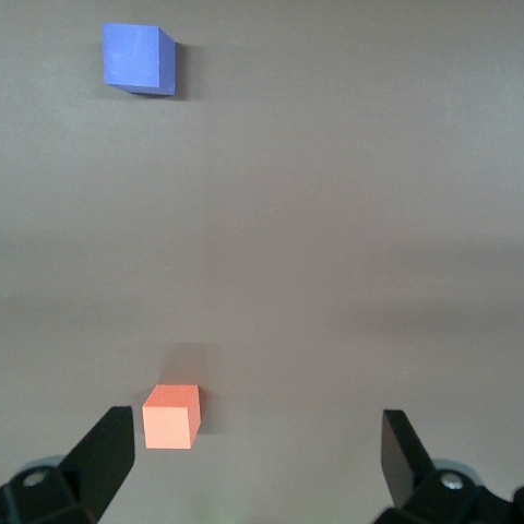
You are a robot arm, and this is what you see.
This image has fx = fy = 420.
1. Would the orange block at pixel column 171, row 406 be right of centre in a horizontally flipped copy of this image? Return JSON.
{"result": "yes"}
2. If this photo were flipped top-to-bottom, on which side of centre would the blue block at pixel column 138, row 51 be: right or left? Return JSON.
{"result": "left"}
